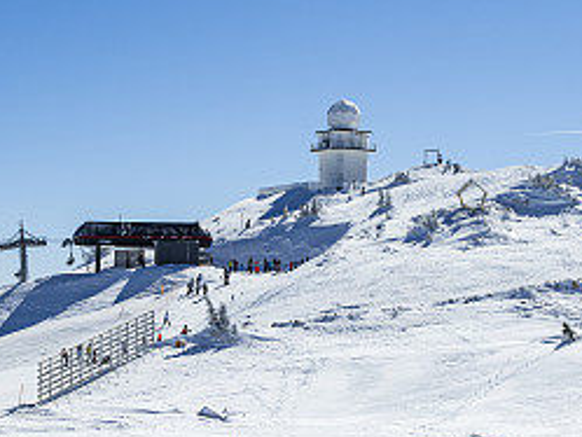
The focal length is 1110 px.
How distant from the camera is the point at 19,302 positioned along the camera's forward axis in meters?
69.0

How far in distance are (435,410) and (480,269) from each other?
2301 centimetres

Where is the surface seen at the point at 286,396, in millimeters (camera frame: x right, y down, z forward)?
(-186, 6600, 40847)

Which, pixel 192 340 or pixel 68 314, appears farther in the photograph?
pixel 68 314

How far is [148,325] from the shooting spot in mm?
52417

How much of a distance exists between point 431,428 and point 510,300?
19788 mm

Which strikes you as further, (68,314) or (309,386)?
(68,314)

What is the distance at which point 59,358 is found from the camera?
4969cm

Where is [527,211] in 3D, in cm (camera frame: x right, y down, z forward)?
(1573, -39, 7432)

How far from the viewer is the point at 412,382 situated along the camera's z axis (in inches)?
1634

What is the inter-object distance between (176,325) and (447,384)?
58.5ft

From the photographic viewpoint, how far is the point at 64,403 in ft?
135

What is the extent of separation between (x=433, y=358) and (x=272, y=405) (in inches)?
306

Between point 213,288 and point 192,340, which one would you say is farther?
point 213,288

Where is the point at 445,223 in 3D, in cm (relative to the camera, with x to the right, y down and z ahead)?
(1002, 38, 7243)

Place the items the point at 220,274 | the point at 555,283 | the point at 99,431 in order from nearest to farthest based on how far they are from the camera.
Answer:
the point at 99,431, the point at 555,283, the point at 220,274

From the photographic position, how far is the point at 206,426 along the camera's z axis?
3675cm

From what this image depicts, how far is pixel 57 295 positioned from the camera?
6851cm

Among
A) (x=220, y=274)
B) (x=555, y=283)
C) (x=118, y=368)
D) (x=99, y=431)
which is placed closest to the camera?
(x=99, y=431)

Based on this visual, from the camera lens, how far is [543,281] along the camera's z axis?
2227 inches

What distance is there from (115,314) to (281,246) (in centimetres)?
2100

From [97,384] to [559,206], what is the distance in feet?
136

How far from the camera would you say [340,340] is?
48778mm
